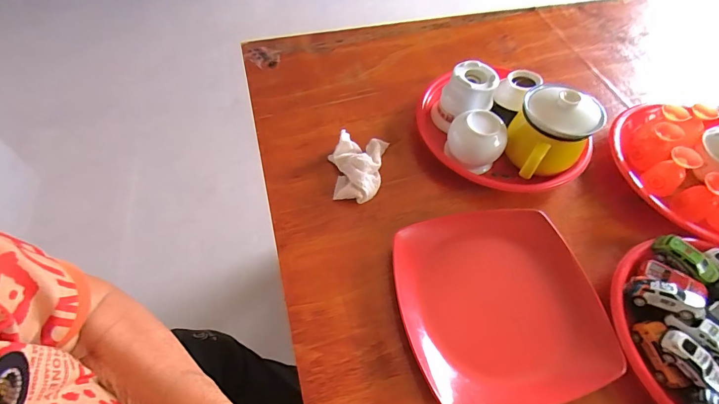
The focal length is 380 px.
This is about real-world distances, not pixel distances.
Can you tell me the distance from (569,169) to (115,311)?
51.9cm

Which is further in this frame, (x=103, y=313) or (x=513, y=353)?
(x=513, y=353)

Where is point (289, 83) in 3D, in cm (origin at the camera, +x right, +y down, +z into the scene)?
(-11.2, -19.0, 60.3)

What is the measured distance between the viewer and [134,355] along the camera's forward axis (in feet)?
0.915

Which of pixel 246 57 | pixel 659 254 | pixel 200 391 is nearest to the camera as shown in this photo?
pixel 200 391

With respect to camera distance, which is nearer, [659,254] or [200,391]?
[200,391]

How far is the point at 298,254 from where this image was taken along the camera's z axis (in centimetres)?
43.7

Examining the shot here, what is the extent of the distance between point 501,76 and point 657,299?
0.369 metres

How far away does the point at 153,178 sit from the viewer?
1213 mm

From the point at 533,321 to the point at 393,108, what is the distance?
1.163 ft

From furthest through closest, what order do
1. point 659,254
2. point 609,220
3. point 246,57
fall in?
point 246,57, point 609,220, point 659,254

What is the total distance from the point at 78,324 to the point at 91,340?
1.8 cm

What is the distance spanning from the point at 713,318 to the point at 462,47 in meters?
0.528

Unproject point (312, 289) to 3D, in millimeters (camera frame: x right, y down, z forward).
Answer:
(-51, 96, 414)

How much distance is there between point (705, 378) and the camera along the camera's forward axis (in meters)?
0.346

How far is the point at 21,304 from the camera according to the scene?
23.1 centimetres

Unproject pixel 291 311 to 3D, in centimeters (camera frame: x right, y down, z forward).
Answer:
(-7.3, 11.7, 40.2)

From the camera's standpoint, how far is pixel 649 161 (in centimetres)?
51.5

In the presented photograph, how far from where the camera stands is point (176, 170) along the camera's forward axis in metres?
1.244

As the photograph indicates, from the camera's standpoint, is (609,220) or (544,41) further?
(544,41)

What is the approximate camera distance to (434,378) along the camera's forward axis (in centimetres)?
35.4

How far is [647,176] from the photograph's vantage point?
0.514 m

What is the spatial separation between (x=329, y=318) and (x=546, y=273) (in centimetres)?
25.1
